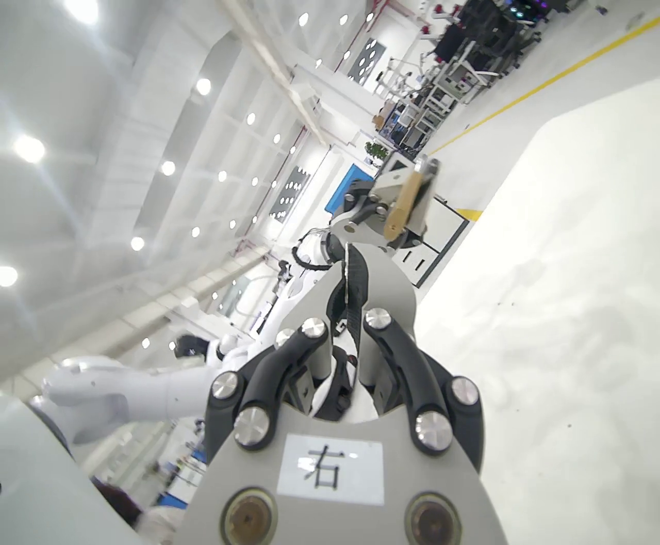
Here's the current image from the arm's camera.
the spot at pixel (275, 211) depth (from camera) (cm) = 752
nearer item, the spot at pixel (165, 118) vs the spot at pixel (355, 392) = spot at pixel (355, 392)
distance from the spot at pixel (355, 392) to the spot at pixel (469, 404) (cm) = 259
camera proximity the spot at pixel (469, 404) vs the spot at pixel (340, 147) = spot at pixel (469, 404)
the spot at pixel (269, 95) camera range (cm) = 567
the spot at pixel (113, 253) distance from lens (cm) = 412
